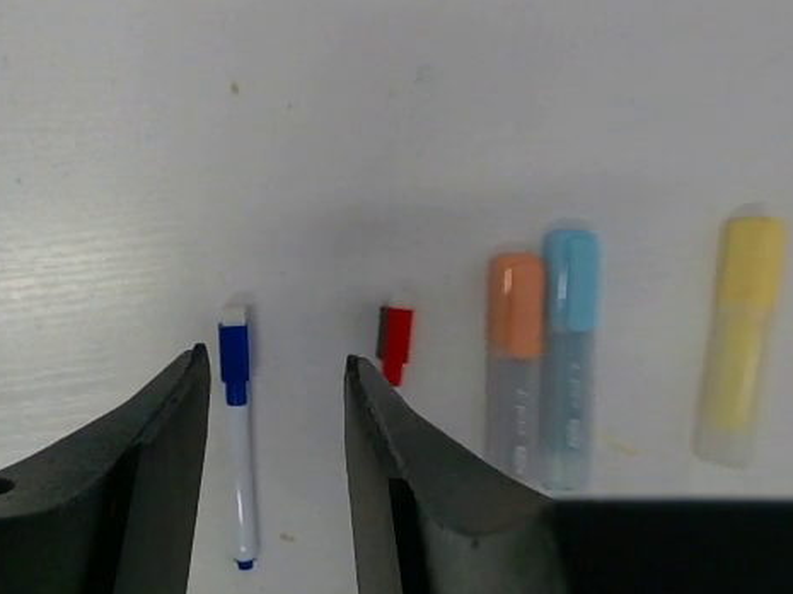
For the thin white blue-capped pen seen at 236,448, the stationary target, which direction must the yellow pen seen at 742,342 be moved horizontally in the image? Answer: Left
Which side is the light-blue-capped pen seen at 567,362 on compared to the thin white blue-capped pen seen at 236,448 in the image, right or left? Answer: Right
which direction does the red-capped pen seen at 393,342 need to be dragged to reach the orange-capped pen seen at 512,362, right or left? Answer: Right
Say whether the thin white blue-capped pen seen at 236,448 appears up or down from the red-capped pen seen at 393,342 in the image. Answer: Down
